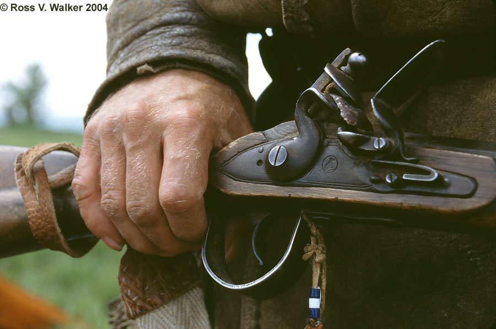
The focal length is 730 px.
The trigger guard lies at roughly 363 mm from the camera.
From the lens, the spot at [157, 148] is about 380 mm away.
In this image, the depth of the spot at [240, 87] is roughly 423 mm.
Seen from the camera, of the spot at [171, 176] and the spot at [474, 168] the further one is the spot at [171, 176].
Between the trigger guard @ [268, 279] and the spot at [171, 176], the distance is 71 mm.
